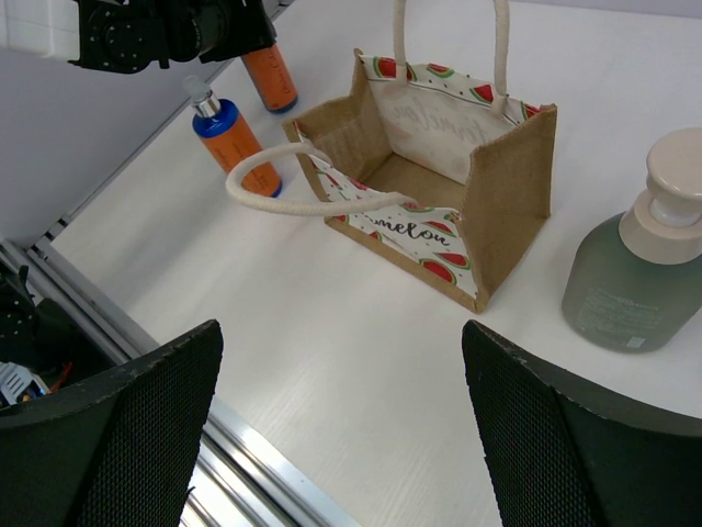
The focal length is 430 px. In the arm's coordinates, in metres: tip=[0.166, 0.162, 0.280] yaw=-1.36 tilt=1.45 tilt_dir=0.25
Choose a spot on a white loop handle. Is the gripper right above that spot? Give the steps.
White loop handle: at (274, 205)
Where the gripper would land: (429, 455)
Gap right in the image ≈ -0.064 m
Gap up in the image ≈ 0.120 m
Image right, in the arm's axes = (cos(yaw), sin(yaw)) = (cos(-1.36), sin(-1.36)) = (0.209, -0.978)
Image up, in the arm's axes = (-sin(yaw), cos(yaw)) = (0.978, 0.209)
Move = gap right × image right + gap up × image up = -0.064 × (0.209, -0.978) + 0.120 × (0.978, 0.209) = (0.104, 0.088) m
Target = tip + move = (0.166, 0.162) + (0.104, 0.088) = (0.270, 0.250) m
Distance to move = √(0.104² + 0.088²) = 0.136 m
Lined up (within 0.02 m)? 0.136 ≥ 0.02, so no
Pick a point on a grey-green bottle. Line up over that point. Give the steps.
Grey-green bottle: at (634, 284)
Where the gripper would land: (429, 455)
Gap right in the image ≈ 0.156 m
Gap up in the image ≈ 0.079 m
Image right, in the arm's axes = (cos(yaw), sin(yaw)) = (cos(-1.36), sin(-1.36)) = (0.209, -0.978)
Image up, in the arm's axes = (-sin(yaw), cos(yaw)) = (0.978, 0.209)
Move = gap right × image right + gap up × image up = 0.156 × (0.209, -0.978) + 0.079 × (0.978, 0.209) = (0.110, -0.136) m
Target = tip + move = (0.166, 0.162) + (0.110, -0.136) = (0.276, 0.026) m
Distance to move = √(0.110² + (-0.136)²) = 0.175 m
Lined up already (within 0.02 m)? 0.175 ≥ 0.02, so no
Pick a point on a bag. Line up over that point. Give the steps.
Bag: at (428, 164)
Where the gripper would land: (429, 455)
Gap right in the image ≈ 0.032 m
Gap up in the image ≈ 0.313 m
Image right, in the arm's axes = (cos(yaw), sin(yaw)) = (cos(-1.36), sin(-1.36)) = (0.209, -0.978)
Image up, in the arm's axes = (-sin(yaw), cos(yaw)) = (0.978, 0.209)
Move = gap right × image right + gap up × image up = 0.032 × (0.209, -0.978) + 0.313 × (0.978, 0.209) = (0.313, 0.034) m
Target = tip + move = (0.166, 0.162) + (0.313, 0.034) = (0.479, 0.196) m
Distance to move = √(0.313² + 0.034²) = 0.315 m
Lined up already (within 0.02 m)? 0.315 ≥ 0.02, so no
